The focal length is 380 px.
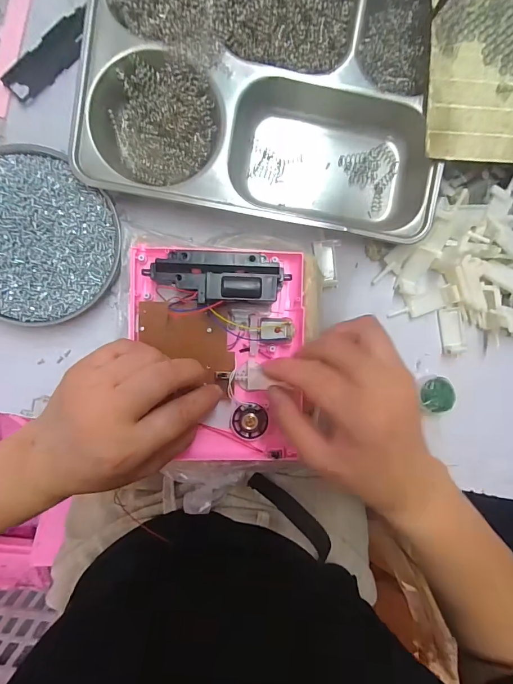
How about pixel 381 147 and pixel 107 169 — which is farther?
pixel 381 147

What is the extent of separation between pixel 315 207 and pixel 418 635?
1.876 feet

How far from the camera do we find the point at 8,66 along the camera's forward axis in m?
0.30

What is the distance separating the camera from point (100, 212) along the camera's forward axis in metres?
0.30

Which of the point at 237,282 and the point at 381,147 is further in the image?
the point at 381,147

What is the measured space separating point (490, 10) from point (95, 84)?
299 mm

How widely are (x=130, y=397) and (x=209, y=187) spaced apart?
0.17 meters

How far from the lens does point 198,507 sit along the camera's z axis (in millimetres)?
301

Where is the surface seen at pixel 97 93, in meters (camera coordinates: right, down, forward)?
(-0.118, -0.186, 0.282)

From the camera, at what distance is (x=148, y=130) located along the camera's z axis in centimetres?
29.6

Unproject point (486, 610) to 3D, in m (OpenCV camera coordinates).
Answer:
(0.172, 0.201, 0.280)

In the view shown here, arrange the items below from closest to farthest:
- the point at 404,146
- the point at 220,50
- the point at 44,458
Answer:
the point at 44,458
the point at 220,50
the point at 404,146

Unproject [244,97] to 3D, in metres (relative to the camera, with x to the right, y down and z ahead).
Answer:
(-0.009, -0.186, 0.286)

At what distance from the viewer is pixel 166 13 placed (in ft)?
0.90

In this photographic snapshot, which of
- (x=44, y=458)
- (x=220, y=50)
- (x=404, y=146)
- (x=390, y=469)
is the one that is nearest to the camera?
(x=390, y=469)

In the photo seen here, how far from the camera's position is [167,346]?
292 millimetres

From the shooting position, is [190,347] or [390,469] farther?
[190,347]

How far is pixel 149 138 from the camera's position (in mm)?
298

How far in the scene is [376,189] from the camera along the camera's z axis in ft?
1.08

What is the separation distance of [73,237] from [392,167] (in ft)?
0.90

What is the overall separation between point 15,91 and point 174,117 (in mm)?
131

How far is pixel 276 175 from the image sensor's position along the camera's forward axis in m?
0.32

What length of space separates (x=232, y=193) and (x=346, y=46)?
14.4 cm
